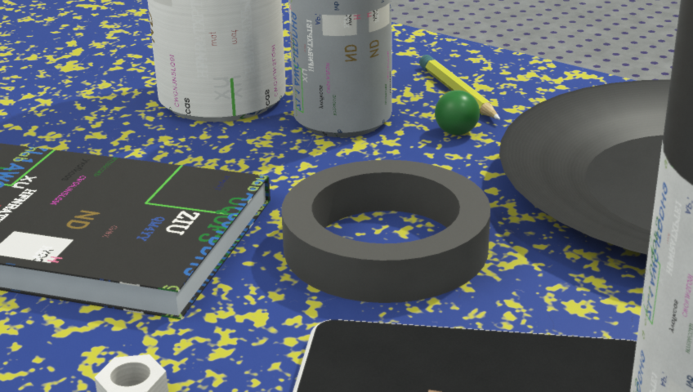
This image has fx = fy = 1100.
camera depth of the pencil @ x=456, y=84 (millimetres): 746
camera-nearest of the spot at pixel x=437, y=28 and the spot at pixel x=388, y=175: spot at pixel x=388, y=175
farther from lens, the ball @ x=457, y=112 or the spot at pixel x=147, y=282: ball @ x=457, y=112
